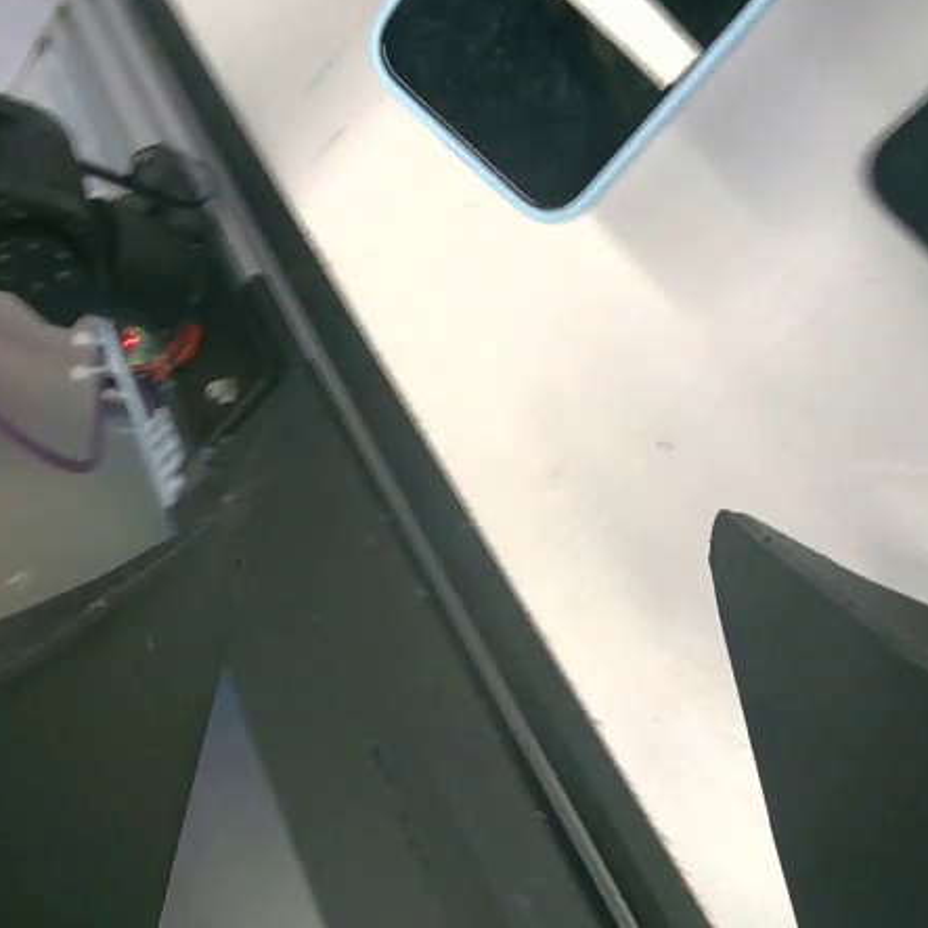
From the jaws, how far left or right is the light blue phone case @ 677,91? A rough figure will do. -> 0.05 m right.
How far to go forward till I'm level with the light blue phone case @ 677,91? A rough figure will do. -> Approx. 0.11 m.
